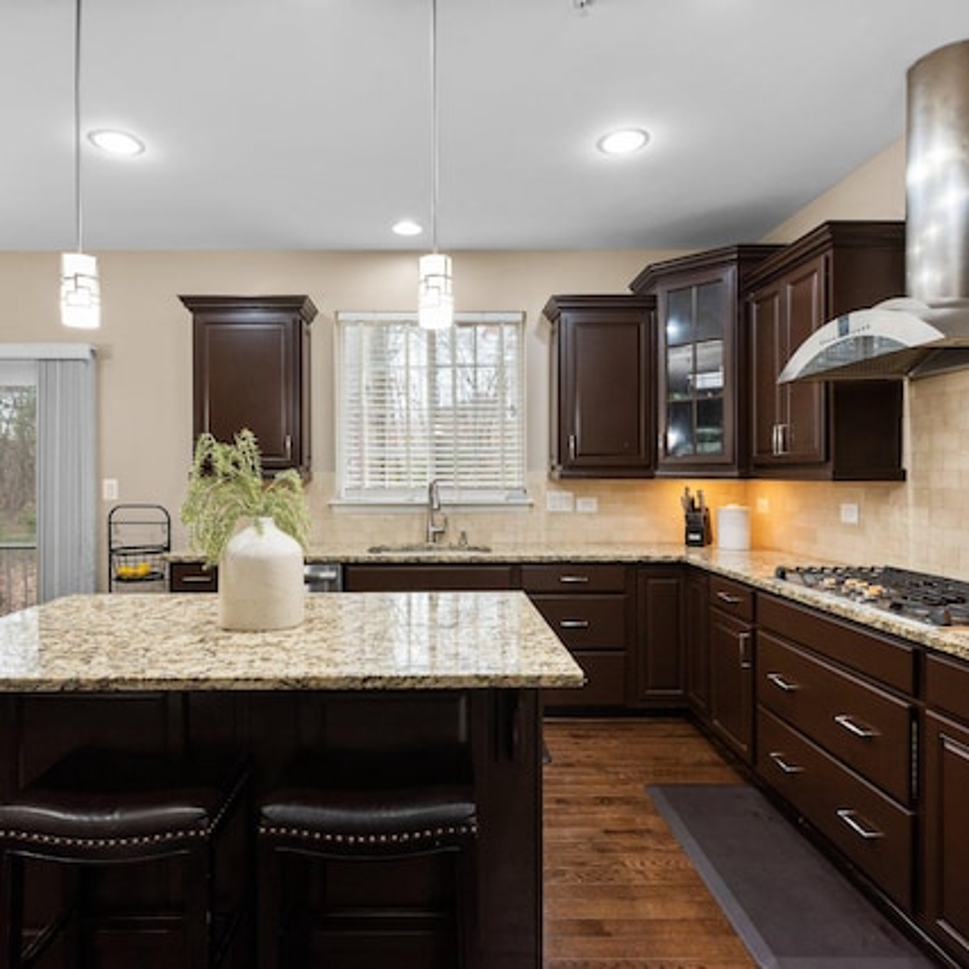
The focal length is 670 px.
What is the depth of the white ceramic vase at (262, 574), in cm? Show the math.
Edge pixels: (262, 516), (262, 631)
Real size: about 30.3 cm
Size in pixels = 631 - 516 = 115 px
Depth = focal length * real size / size in pixels = 670 * 30.3 / 115 = 176.5 cm
